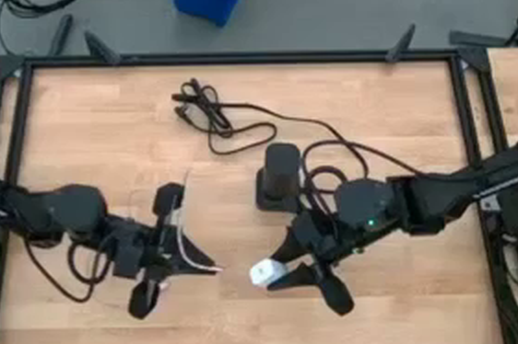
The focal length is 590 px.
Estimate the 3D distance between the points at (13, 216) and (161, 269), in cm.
20.9
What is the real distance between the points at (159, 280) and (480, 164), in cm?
44.5
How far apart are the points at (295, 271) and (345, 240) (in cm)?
8.6
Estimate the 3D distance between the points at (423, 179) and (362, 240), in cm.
11.7
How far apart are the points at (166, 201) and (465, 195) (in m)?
0.387
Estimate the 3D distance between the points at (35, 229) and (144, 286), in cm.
16.8
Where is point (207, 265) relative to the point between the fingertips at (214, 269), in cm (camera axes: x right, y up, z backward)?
-1.0, 0.6, 0.5
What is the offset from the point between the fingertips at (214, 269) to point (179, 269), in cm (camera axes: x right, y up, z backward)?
-4.8, 0.1, 0.4
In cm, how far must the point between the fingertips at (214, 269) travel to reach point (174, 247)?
6.4
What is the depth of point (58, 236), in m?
0.788
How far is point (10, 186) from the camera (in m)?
0.780
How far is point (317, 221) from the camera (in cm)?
79.2
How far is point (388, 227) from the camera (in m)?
0.806
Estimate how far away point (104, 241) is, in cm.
80.3
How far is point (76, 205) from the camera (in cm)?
74.3
